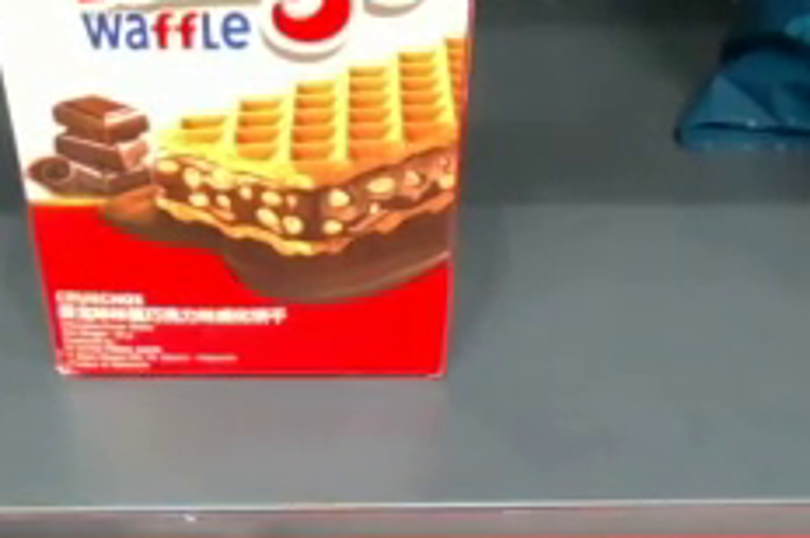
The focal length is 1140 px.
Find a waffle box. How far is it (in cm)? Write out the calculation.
Location: (232, 78)
Edge pixels: (5, 85), (466, 85)
Apparent span = 466 - 5 = 461 px
Actual span ≈ 10.5 cm
Distance from the camera = focal length · actual span / apparent span = 1140 · 10.5 / 461 = 26.0 cm
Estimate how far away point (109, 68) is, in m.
0.253
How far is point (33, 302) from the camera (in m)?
0.327
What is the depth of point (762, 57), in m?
0.403
